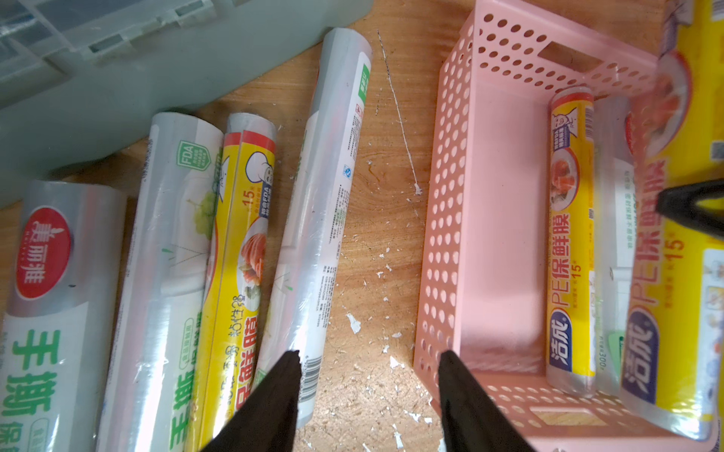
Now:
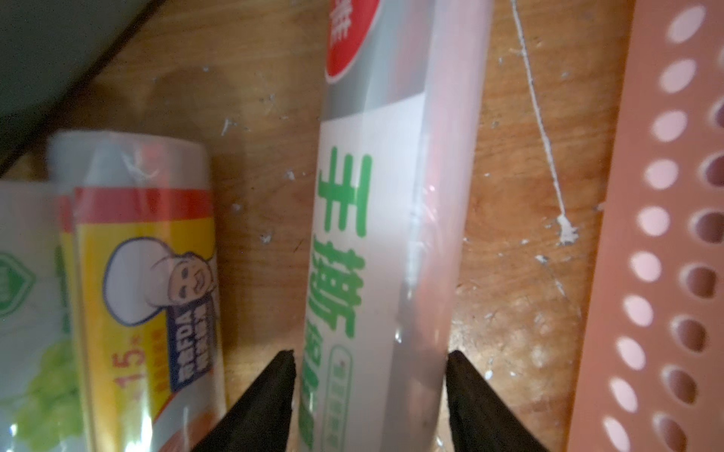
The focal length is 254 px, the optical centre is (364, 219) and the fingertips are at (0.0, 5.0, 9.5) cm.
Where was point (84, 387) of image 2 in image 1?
[231, 202]
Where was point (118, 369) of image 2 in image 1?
[244, 197]
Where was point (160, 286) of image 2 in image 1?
[262, 172]
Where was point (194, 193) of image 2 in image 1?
[273, 144]
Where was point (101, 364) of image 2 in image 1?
[240, 194]
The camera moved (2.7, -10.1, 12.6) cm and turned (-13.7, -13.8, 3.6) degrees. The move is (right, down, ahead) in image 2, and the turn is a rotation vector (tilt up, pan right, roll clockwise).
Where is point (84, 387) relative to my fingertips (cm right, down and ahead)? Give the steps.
Match in image 1: (231, 202)
Lens distortion: small
With the camera's turn undone = (231, 202) rotated by (13.7, 13.8, -3.6) degrees = (295, 149)
Parallax in y = 149 - 387 = -238 px
Pixels from centre = 149 - 219 = -70 px
Depth = (focal length * move down - pixels from centre * move ahead) / parallax = (254 * (-10.1) - (-70) * 12.6) / (-238) = (-2565.4 - (-882)) / (-238) = -1683.4 / (-238) = 7.1 cm
Right of the camera ≈ -7.9 cm
Down from the camera ≈ 4.4 cm
From the fingertips = (right, down, depth) - fingertips = (-7.9, 4.4, 7.1) - (0.0, 5.0, 9.5) = (-7.9, -0.6, -2.4) cm
Would closing now pinch that exact spot? no
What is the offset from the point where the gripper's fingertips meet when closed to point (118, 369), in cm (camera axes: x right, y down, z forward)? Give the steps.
Match in image 1: (244, 197)
Lens distortion: small
With the camera's turn undone = (244, 197) rotated by (13.7, 13.8, -3.6) degrees = (306, 143)
Parallax in y = 143 - 369 = -226 px
Pixels from centre = 143 - 219 = -76 px
Depth = (focal length * move down - pixels from centre * move ahead) / parallax = (254 * (-10.1) - (-76) * 12.6) / (-226) = (-2565.4 - (-957.6)) / (-226) = -1607.8 / (-226) = 7.1 cm
Right of the camera ≈ -7.0 cm
Down from the camera ≈ 4.0 cm
From the fingertips = (right, down, depth) - fingertips = (-7.0, 4.0, 7.1) - (0.0, 5.0, 9.5) = (-7.0, -1.0, -2.4) cm
Would closing now pinch that exact spot? no
